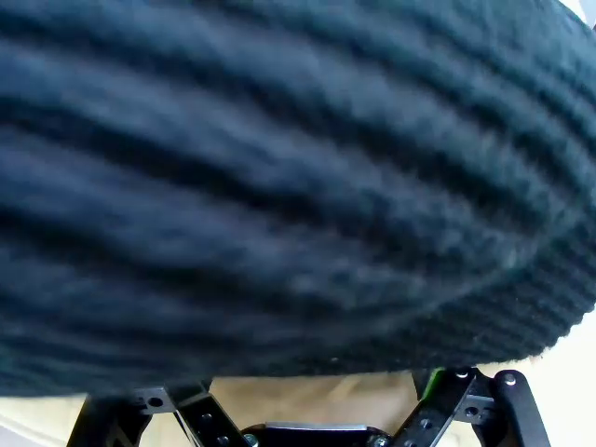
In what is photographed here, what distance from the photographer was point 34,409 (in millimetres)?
194

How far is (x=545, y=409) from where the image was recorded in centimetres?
19.9

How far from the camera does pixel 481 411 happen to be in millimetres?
108

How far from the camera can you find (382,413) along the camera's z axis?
0.200 metres

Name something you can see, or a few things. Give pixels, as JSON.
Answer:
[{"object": "black sleeve", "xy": [280, 185]}]

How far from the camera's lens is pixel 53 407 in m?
0.200

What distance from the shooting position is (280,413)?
204 mm

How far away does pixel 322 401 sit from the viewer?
0.209 meters
